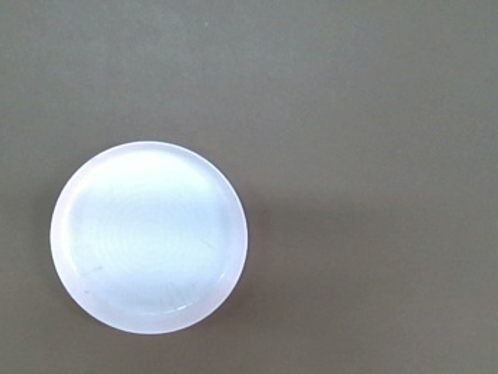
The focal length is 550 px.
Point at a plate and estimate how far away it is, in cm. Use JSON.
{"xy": [149, 235], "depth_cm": 52.9}
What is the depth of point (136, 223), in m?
0.53
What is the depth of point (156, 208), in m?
0.52
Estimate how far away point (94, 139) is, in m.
0.51
